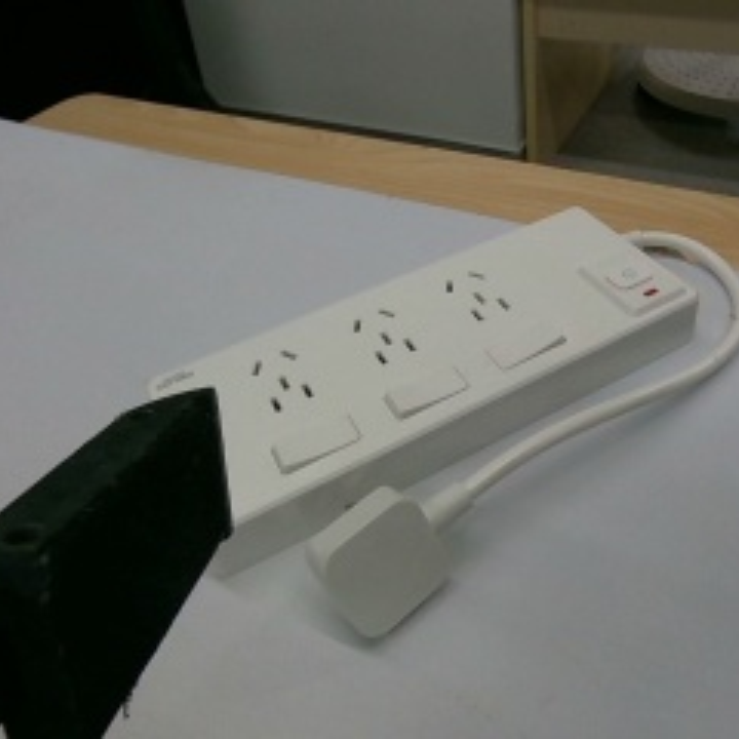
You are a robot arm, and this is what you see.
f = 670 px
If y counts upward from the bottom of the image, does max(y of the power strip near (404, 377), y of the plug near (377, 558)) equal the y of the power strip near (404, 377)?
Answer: yes
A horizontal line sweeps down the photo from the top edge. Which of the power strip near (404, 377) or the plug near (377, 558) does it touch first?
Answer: the power strip
